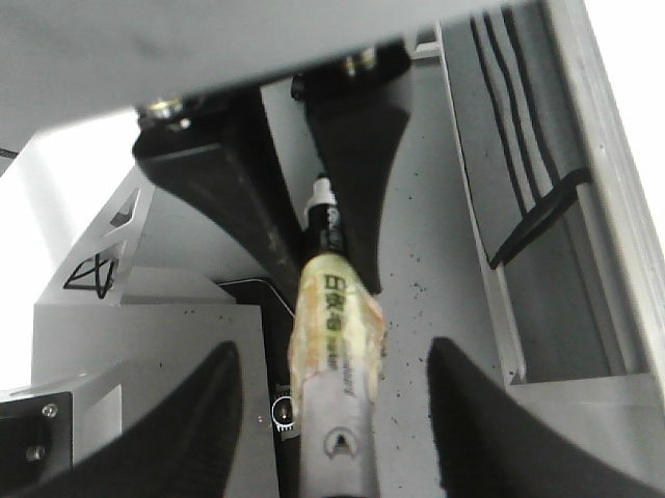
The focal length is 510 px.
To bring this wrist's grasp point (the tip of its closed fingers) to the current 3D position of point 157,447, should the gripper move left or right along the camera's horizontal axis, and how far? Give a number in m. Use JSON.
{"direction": "left", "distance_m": 0.026}

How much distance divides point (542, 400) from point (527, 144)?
0.881 feet

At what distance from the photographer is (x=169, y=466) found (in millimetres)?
67

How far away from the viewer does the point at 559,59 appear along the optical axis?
0.980 ft

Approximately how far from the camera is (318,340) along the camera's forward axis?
0.111 meters

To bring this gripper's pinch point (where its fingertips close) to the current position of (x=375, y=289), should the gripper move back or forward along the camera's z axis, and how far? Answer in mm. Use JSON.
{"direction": "forward", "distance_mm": 31}

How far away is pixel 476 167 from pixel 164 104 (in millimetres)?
572

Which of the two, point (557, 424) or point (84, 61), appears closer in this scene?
point (84, 61)

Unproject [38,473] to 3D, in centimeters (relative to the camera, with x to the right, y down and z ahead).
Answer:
(-21.9, 17.3, 37.6)

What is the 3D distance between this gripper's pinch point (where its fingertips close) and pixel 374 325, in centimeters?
1.6

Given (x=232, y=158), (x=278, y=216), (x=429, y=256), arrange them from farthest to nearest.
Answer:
(x=429, y=256) → (x=278, y=216) → (x=232, y=158)

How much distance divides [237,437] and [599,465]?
0.061 meters

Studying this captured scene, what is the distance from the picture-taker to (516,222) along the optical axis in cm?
51.0

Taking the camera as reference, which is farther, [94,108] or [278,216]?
[278,216]

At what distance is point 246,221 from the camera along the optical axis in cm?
12.2

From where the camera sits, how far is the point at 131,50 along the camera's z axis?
0.075m

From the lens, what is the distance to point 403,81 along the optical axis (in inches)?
3.82

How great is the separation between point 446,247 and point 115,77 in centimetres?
106.1

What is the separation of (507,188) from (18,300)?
0.474m

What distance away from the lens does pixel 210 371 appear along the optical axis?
0.315ft

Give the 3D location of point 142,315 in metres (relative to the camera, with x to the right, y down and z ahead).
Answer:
(-0.223, 0.090, 0.588)

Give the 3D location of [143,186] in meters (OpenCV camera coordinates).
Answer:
(-0.198, -0.053, 0.524)

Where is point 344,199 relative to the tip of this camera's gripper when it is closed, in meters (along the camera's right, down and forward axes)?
(0.001, -0.041, 0.004)

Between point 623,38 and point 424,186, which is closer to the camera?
point 623,38

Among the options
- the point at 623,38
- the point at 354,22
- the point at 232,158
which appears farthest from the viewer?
the point at 623,38

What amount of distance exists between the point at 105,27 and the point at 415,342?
3.349 feet

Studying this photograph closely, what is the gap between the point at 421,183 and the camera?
3.804ft
